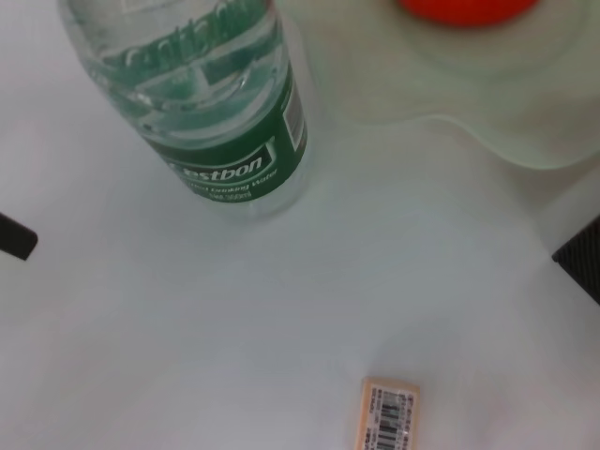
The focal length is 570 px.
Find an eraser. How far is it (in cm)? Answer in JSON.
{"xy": [388, 412], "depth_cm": 21.7}
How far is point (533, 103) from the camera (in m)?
0.26
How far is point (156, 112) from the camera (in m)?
0.16
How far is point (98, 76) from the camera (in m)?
0.15
